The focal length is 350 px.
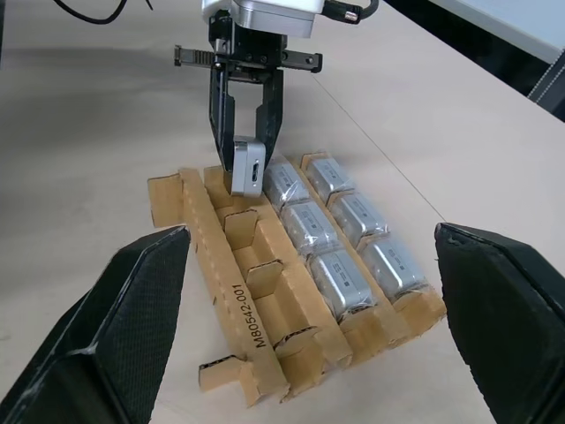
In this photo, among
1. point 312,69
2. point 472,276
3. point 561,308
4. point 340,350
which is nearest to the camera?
point 561,308

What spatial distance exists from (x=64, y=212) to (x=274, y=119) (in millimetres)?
191

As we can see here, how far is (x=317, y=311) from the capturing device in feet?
0.744

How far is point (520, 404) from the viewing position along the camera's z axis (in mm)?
64

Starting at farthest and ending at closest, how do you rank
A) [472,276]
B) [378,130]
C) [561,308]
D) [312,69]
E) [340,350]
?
1. [378,130]
2. [312,69]
3. [340,350]
4. [472,276]
5. [561,308]

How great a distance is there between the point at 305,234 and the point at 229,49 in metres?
0.136

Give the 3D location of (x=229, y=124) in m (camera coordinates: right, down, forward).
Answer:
(-0.035, -0.063, 0.255)

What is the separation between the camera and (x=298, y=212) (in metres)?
0.263

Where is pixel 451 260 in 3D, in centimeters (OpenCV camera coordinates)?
(4.4, 1.3, 8.8)

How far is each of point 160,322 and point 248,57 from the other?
201mm

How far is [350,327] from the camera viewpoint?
8.82 inches

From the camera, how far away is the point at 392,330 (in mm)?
225

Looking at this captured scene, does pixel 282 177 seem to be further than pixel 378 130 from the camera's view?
No

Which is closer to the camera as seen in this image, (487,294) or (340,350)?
(487,294)

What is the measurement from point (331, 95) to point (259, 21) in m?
0.320

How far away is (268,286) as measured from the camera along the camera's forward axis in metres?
0.243

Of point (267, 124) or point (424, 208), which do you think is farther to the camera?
point (424, 208)

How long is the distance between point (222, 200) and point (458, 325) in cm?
22.8

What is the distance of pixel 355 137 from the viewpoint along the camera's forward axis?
0.434 m

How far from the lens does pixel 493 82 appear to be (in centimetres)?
65.9

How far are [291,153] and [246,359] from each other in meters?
0.246

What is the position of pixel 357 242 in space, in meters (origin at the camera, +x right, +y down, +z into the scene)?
(0.061, 0.024, 0.267)

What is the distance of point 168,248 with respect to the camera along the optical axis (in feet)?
0.279
